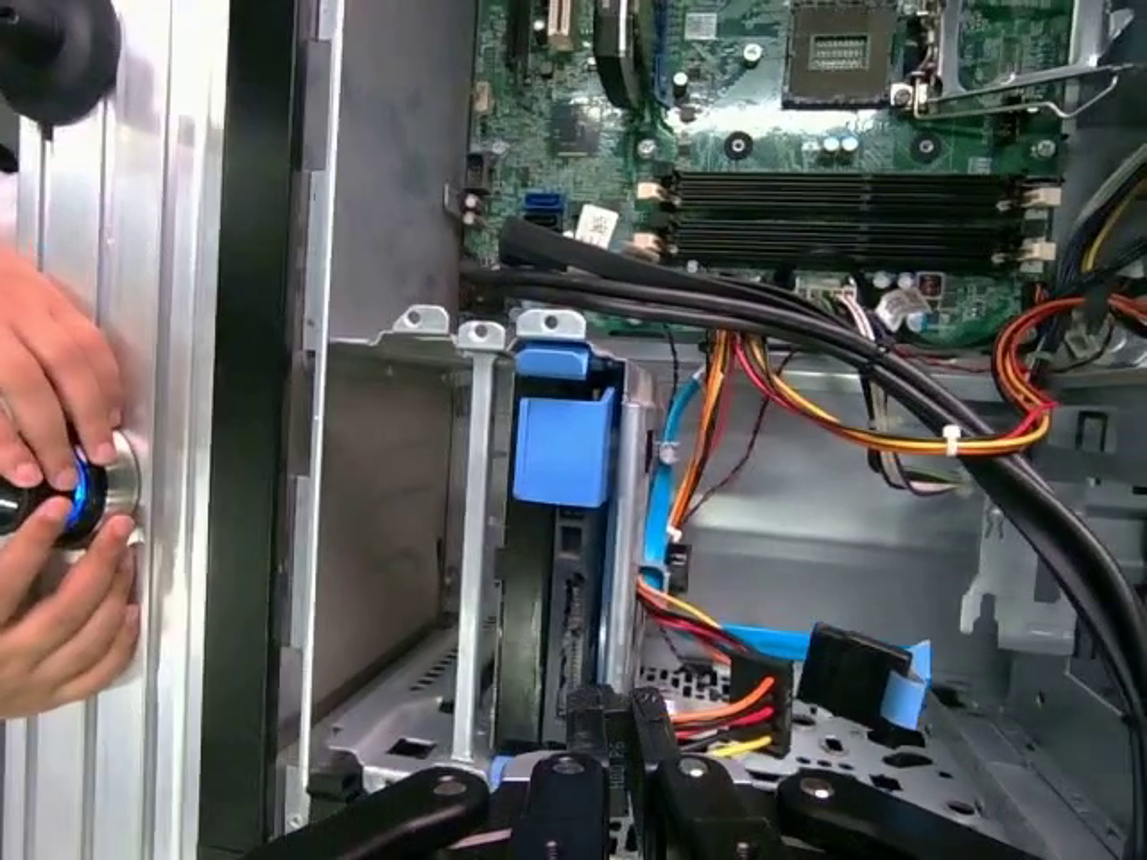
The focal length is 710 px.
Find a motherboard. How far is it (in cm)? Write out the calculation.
Position in the image: (807, 108)
Opposite edges: (472, 132), (1056, 177)
Size in pixels = √((1056 − 472)² + (177 − 132)²) = 586 px
Physical size ≈ 24.2 cm
Distance from the camera = focal length × physical size / size in pixels = 710 × 24.2 / 586 = 29.3 cm
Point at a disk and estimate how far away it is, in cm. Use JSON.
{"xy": [560, 540], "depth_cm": 18.2}
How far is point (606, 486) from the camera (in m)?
0.181
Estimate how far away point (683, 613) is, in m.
0.223
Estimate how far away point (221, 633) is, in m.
0.177
